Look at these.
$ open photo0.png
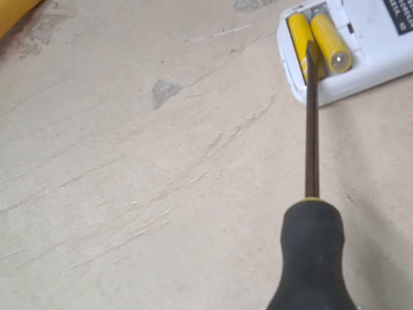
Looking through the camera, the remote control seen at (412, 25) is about 166mm away.
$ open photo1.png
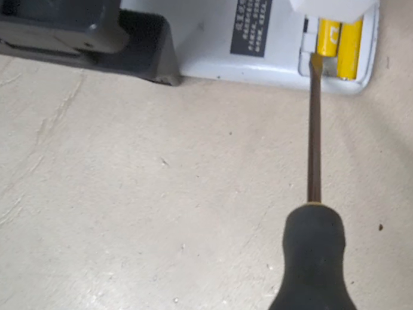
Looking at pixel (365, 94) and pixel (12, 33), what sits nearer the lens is pixel (12, 33).
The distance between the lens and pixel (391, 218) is 186mm.
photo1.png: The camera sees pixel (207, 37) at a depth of 211mm.
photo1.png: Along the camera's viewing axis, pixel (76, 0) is 133mm out.
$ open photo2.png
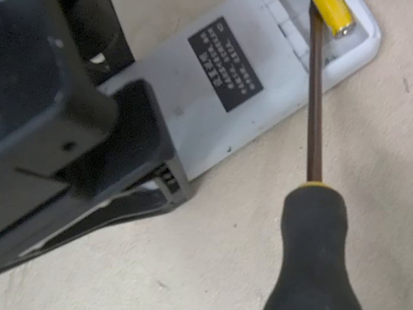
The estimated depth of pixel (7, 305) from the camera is 198mm.
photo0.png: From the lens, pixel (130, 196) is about 202mm away.
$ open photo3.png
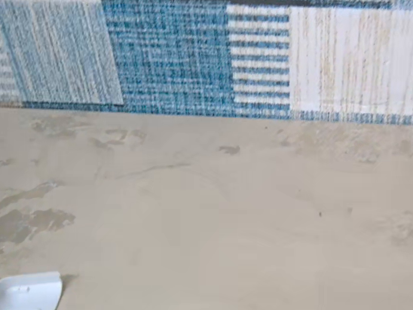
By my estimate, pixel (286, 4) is 448mm from the camera.
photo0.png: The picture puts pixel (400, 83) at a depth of 175mm.
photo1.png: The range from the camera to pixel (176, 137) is 227mm.
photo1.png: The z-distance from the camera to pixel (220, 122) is 221mm.
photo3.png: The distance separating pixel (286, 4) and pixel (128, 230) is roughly 279mm.
